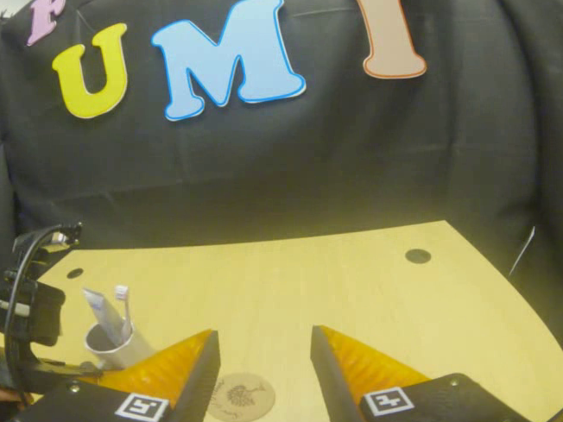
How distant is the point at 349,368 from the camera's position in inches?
3.88

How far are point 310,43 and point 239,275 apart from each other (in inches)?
22.95

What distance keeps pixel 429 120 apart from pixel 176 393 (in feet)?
2.134

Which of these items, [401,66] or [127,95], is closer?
[401,66]

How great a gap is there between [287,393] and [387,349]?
154 millimetres

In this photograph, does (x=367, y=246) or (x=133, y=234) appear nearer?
(x=367, y=246)

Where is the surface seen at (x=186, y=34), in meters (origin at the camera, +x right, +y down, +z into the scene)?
(-0.228, -0.507, 0.535)

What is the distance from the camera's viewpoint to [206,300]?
1.620 ft

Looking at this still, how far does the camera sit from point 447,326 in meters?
0.336

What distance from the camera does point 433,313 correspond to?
370 mm

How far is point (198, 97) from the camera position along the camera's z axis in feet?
1.990

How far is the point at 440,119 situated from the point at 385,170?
19.2cm

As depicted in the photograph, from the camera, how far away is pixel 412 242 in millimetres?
574

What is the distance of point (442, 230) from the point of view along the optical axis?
0.590 meters

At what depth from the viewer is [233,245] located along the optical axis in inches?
27.31

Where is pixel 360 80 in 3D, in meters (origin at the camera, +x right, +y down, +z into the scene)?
(0.170, -0.308, 0.506)

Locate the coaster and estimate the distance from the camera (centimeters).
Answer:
(242, 398), 28.0 centimeters

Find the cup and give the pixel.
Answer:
(112, 339)

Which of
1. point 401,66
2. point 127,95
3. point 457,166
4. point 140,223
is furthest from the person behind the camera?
point 140,223
